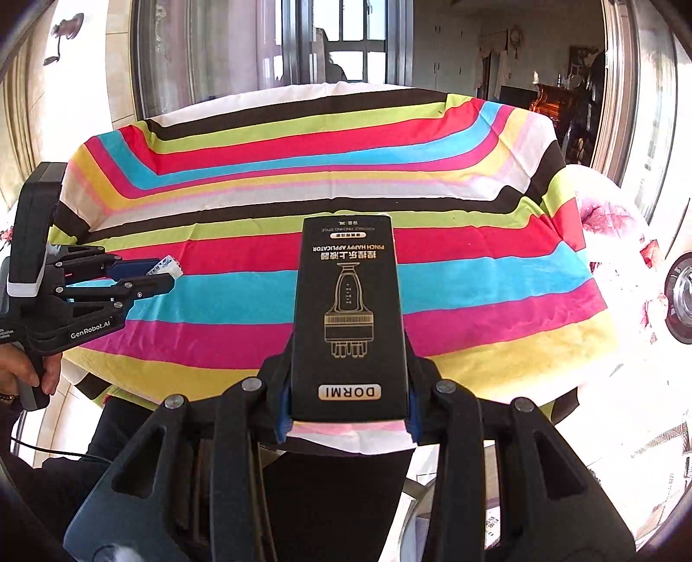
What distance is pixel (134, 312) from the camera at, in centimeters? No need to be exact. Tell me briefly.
Roughly 20 centimetres.
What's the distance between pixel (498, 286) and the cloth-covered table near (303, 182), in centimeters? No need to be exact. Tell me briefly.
~34 centimetres
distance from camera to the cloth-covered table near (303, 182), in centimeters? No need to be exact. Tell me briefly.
Roughly 43 centimetres from the viewpoint.
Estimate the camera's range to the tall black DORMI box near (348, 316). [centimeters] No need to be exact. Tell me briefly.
I'd estimate 9 centimetres.
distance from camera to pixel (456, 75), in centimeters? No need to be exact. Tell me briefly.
Approximately 322 centimetres.
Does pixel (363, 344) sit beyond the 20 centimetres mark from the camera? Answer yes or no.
no
